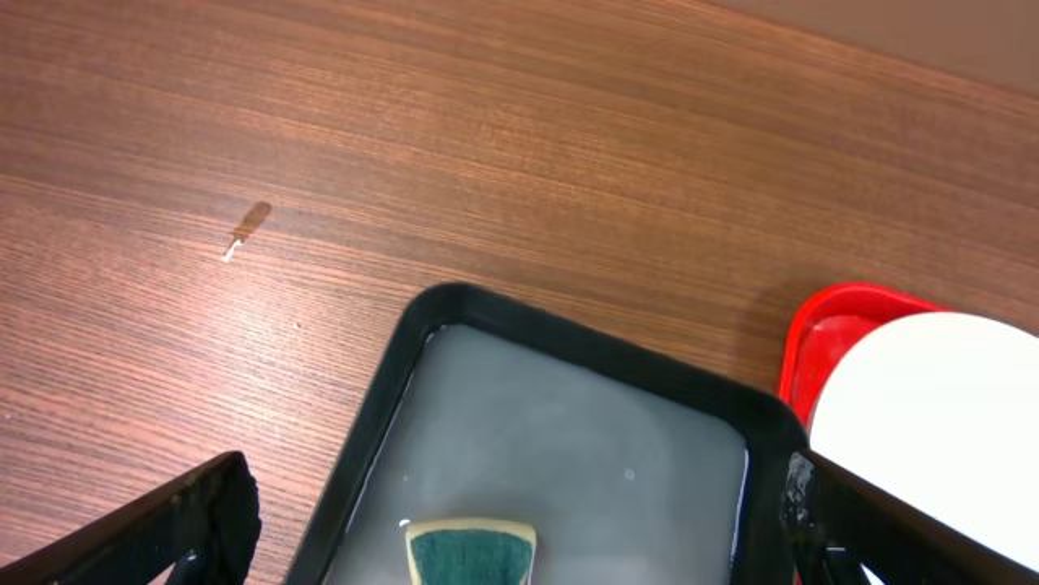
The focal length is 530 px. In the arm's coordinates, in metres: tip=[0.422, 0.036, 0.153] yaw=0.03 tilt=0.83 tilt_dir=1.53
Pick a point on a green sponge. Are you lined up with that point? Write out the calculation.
Green sponge: pixel (466, 551)
Going straight down, the gripper lands at: (489, 491)
Error right in the picture ~ -0.009 m
Error up in the picture ~ -0.023 m
Picture right, in the arm's axes = (cos(yaw), sin(yaw)) = (cos(0.03), sin(0.03)) = (1.000, 0.030)
Picture up, in the arm's axes = (-sin(yaw), cos(yaw)) = (-0.030, 1.000)
Move = error right * picture right + error up * picture up = -0.009 * (1.000, 0.030) + (-0.023) * (-0.030, 1.000) = (-0.008, -0.023) m
Goal = tip + move = (0.422, 0.036) + (-0.008, -0.023) = (0.414, 0.013) m
Length of the move = sqrt((-0.008)**2 + (-0.023)**2) = 0.024 m
Lined up (within 0.02 m)? 0.024 >= 0.02, so no
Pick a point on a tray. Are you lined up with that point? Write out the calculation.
Tray: pixel (849, 307)
Going straight down, the gripper lands at: (489, 491)
Error right in the picture ~ 0.197 m
Error up in the picture ~ 0.096 m
Picture right, in the arm's axes = (cos(yaw), sin(yaw)) = (cos(0.03), sin(0.03)) = (1.000, 0.030)
Picture up, in the arm's axes = (-sin(yaw), cos(yaw)) = (-0.030, 1.000)
Move = error right * picture right + error up * picture up = 0.197 * (1.000, 0.030) + 0.096 * (-0.030, 1.000) = (0.194, 0.102) m
Goal = tip + move = (0.422, 0.036) + (0.194, 0.102) = (0.616, 0.138) m
Length of the move = sqrt(0.194**2 + 0.102**2) = 0.219 m
Lined up (within 0.02 m)? 0.219 >= 0.02, so no
